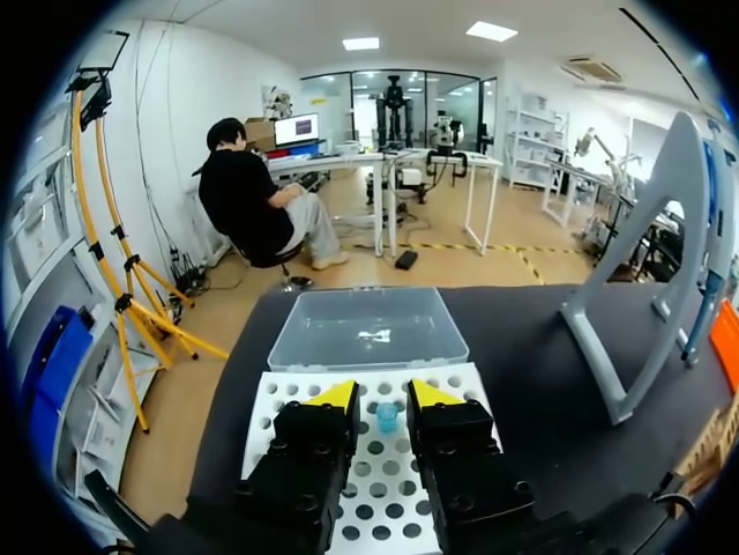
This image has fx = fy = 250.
farther from lens, pixel (551, 244) or pixel (224, 328): pixel (551, 244)
estimated depth of pixel (449, 345): 0.18 m
closer one (pixel (490, 163), pixel (457, 228)): pixel (490, 163)
pixel (382, 162) distance from lens: 1.35 m
pixel (461, 215) distance to camera: 2.46 m
